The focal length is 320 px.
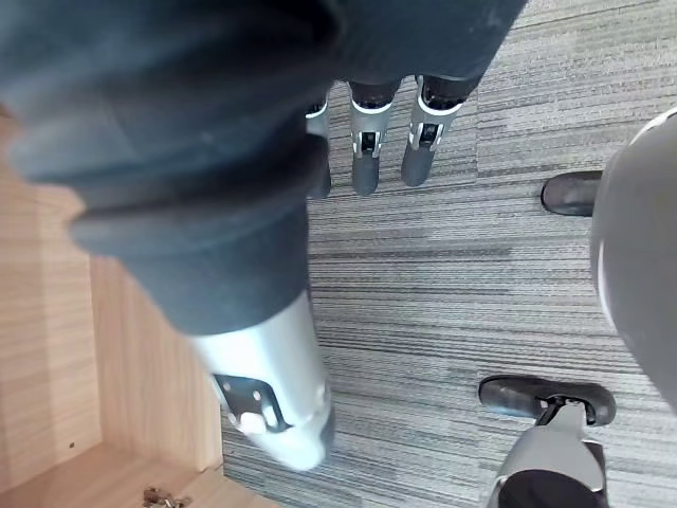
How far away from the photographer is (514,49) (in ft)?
1.708

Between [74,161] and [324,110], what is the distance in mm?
90

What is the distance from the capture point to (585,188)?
1.555 ft

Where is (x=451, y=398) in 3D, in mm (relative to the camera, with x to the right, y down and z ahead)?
(227, 249, 596)

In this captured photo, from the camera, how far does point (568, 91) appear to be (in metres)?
0.497

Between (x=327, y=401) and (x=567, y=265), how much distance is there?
1.927ft

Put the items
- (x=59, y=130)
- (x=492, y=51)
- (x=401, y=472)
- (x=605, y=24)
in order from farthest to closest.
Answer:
1. (x=401, y=472)
2. (x=605, y=24)
3. (x=492, y=51)
4. (x=59, y=130)

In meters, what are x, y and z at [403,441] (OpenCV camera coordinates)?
(0.147, 0.352, 0.636)

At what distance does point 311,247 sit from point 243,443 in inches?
20.46

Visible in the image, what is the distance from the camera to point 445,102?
11.7cm

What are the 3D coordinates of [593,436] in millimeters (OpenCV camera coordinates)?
(429, 279, 512)

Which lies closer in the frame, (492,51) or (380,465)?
(492,51)

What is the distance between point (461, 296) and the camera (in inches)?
22.81

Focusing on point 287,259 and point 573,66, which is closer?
point 287,259

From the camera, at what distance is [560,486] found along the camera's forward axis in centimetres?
27.1

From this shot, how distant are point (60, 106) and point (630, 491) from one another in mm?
788

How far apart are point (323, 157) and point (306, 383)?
1.74 inches

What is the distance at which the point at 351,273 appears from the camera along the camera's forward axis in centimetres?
65.8

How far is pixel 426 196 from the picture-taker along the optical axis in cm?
59.0

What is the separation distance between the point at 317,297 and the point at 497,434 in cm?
41.7

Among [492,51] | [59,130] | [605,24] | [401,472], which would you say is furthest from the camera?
[401,472]

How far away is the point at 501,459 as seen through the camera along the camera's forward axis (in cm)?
56.9

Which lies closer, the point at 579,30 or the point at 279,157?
the point at 279,157
